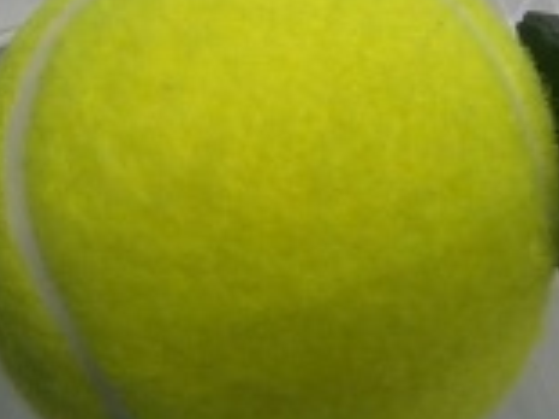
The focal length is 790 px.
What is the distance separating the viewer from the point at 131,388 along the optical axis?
0.08 metres

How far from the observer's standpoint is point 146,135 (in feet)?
0.26

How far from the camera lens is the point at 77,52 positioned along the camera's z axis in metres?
0.08

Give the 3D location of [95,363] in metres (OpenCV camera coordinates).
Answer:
(-0.019, 0.016, 0.082)

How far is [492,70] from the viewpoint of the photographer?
0.290ft

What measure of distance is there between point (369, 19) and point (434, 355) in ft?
0.12

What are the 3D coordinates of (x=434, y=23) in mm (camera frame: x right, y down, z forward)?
(17, -20, 87)

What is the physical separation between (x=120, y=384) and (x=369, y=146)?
0.04 m

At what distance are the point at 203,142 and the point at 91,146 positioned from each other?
12 mm

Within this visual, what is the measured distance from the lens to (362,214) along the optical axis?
0.08 m

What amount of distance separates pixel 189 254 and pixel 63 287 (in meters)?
0.01

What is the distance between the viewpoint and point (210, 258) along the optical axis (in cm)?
7.8

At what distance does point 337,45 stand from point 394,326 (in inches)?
1.16

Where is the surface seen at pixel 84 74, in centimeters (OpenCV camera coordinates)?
(-2.1, -1.5, 8.3)

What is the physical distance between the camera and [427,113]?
0.272 feet

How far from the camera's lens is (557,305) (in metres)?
0.15

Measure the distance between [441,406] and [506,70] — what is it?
3.8 centimetres

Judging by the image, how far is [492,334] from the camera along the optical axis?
88mm
